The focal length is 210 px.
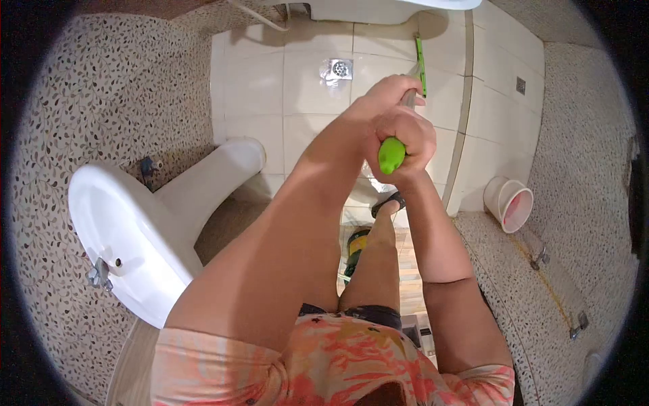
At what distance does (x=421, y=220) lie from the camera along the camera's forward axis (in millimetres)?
260

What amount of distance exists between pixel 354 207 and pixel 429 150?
911 mm

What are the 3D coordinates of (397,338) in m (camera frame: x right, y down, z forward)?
(0.090, 0.174, 0.220)

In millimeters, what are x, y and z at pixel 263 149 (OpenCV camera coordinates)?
(-313, -266, 936)

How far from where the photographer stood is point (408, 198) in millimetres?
253

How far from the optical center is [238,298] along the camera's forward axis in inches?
4.66

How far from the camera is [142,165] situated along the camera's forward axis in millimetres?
474

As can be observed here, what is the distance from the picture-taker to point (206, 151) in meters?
0.87

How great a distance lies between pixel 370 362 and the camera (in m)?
0.16

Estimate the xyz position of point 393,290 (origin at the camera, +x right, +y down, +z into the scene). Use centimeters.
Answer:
(18.6, 24.3, 54.2)

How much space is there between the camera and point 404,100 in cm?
30.2

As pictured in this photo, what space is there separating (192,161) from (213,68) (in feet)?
1.58

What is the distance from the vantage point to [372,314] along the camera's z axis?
463 millimetres

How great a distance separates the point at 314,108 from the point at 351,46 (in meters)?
0.34

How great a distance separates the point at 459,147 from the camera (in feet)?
2.80
